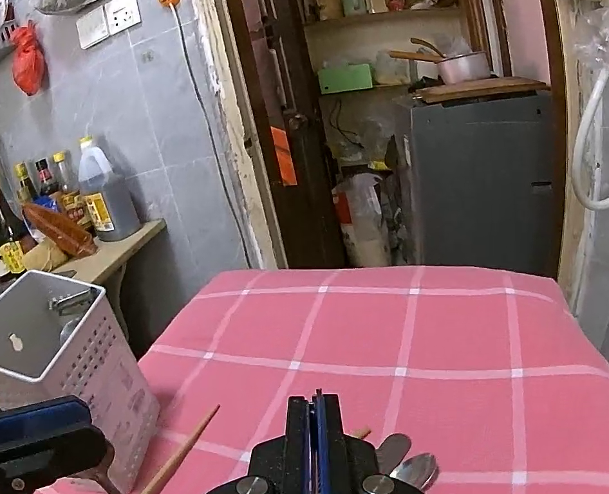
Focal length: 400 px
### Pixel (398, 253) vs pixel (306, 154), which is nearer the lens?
pixel (306, 154)

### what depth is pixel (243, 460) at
approximately 0.274 m

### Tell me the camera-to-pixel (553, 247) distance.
approximately 0.837 m

